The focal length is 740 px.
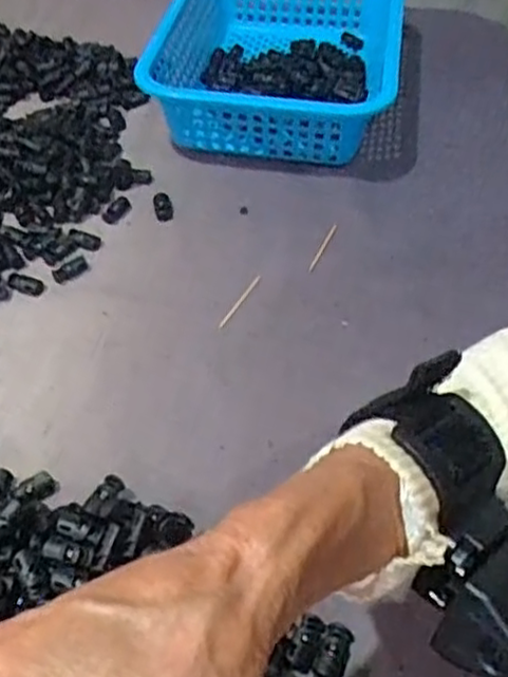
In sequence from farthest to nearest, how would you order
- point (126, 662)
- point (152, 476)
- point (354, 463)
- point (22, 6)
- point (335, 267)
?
point (22, 6), point (335, 267), point (152, 476), point (354, 463), point (126, 662)

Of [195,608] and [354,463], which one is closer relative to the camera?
[195,608]

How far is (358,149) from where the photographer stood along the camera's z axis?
646 mm

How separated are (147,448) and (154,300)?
0.410 ft

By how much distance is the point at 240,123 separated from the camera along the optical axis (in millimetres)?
625

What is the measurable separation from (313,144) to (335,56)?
0.175 meters

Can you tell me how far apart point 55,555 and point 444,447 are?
0.241 meters

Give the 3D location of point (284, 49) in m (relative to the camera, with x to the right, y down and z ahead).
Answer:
(0.033, -0.310, 0.776)

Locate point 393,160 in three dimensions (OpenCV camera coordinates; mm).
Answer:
(126, -162, 665)

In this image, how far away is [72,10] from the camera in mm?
921

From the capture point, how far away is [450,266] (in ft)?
2.021

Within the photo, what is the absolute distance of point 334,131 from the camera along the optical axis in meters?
0.616

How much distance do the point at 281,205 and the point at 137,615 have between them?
0.477 metres

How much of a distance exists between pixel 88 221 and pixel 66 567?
0.300 metres

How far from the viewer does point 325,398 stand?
498 millimetres

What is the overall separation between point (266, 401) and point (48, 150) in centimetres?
30.4

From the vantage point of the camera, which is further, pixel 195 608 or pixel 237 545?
pixel 237 545

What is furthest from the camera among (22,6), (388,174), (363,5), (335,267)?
(22,6)

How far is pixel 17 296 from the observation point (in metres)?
0.550

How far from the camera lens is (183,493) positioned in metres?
0.450

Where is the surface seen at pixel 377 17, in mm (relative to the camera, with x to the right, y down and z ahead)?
(129, -335, 758)

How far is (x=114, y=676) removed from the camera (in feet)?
0.567
